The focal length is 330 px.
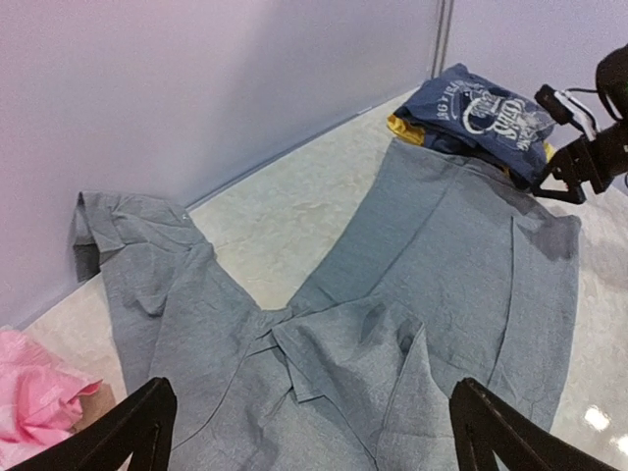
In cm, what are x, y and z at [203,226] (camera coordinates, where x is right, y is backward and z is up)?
(-15.0, -44.9, 0.6)

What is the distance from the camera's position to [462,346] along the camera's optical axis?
1.039 ft

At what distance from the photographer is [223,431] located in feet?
0.899

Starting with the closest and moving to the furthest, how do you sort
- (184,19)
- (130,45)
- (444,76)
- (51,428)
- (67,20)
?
1. (51,428)
2. (67,20)
3. (130,45)
4. (184,19)
5. (444,76)

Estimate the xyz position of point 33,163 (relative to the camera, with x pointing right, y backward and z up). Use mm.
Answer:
(-317, -285, 77)

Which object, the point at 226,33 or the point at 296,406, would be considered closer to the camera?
the point at 296,406

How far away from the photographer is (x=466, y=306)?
13.70 inches

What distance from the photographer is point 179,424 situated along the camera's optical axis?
0.275 metres

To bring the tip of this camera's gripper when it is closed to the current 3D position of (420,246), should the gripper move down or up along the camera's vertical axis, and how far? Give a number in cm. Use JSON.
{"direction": "up", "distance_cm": 3.2}

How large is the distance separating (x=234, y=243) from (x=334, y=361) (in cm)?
20.6

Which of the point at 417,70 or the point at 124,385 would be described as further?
the point at 417,70

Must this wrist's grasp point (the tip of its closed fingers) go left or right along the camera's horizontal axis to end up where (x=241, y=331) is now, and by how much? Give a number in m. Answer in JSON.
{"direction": "left", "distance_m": 0.076}

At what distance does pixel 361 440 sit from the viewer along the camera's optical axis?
26.4cm

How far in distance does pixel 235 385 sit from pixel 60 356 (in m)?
0.237

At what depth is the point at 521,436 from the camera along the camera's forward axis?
0.185ft

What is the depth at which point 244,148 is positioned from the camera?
1.679 feet

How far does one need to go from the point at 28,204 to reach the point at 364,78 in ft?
1.994

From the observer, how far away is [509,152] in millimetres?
410

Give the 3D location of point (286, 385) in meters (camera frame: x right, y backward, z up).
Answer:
(-0.025, -0.301, -0.150)

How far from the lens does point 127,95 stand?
0.331 m

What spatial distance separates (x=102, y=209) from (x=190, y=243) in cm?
12.7

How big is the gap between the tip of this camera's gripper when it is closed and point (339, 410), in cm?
22.7

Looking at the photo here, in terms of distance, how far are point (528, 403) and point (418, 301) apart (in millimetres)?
172

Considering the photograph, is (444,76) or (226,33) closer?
(226,33)

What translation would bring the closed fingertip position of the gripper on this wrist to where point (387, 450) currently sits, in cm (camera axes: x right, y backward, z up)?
(6.5, -14.7, -13.6)

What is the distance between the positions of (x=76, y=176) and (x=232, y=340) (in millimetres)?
274

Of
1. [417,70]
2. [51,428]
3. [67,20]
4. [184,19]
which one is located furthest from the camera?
[417,70]
